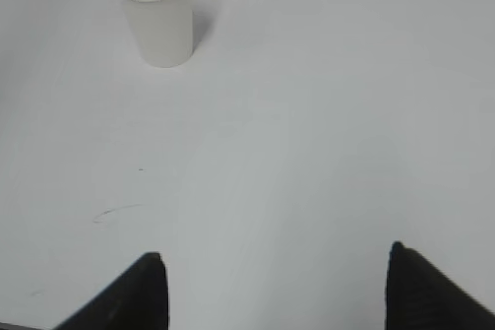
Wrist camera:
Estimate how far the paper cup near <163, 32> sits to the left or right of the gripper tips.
9.6 centimeters to the left or so.
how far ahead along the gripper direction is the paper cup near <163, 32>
Around 35.9 centimeters forward.
